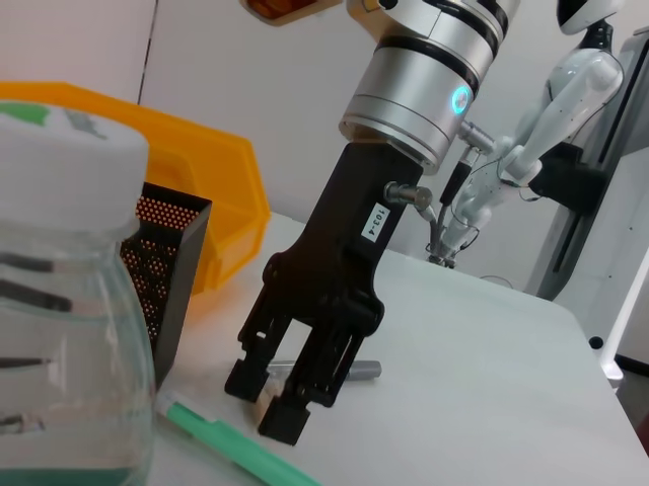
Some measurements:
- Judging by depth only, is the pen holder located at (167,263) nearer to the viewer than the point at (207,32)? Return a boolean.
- true
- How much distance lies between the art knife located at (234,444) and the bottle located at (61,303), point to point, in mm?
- 215 mm
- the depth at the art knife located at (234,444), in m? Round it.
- 0.31 m
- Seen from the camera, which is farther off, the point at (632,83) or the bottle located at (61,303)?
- the point at (632,83)
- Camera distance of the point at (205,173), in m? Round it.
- 0.53 m
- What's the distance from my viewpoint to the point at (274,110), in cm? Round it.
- 80 cm
